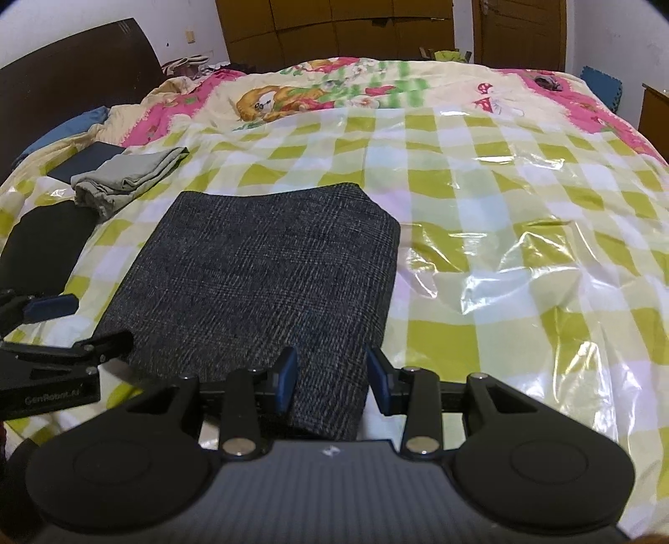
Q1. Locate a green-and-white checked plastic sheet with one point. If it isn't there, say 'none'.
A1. (501, 234)

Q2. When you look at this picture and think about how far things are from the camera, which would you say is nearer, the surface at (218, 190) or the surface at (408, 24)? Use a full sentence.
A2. Between the surface at (218, 190) and the surface at (408, 24), the one that comes first in depth is the surface at (218, 190).

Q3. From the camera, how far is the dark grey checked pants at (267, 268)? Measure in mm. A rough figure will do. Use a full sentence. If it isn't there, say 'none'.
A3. The distance between the lens and the dark grey checked pants at (267, 268) is 227mm.

